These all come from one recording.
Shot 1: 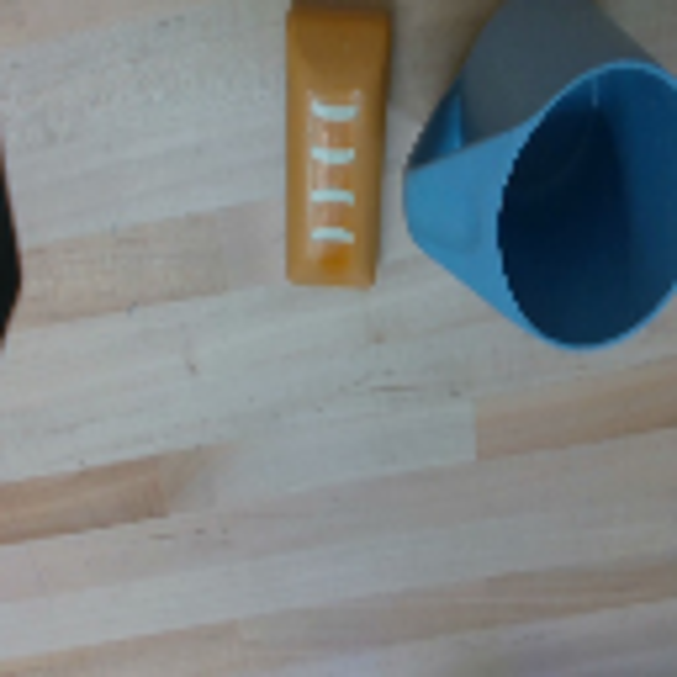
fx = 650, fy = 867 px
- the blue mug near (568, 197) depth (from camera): 35.3 cm
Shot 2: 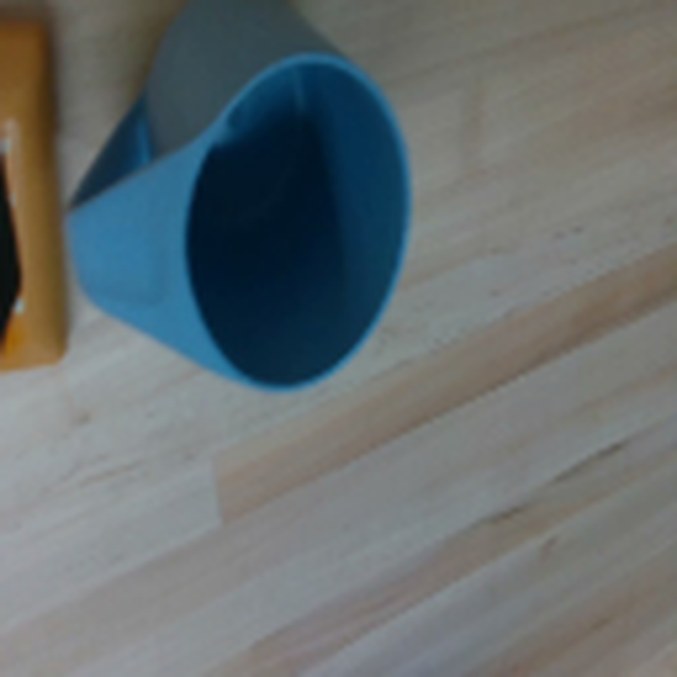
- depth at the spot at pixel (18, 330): 28.2 cm
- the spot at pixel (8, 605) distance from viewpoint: 34.3 cm
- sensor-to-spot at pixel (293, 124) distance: 32.1 cm
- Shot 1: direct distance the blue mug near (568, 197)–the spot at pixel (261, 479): 22.5 cm
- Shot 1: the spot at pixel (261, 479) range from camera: 42.4 cm
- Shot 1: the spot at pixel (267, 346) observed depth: 39.2 cm
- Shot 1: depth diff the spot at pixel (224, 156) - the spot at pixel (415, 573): -9.6 cm
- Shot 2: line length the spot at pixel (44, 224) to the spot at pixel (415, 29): 18.8 cm
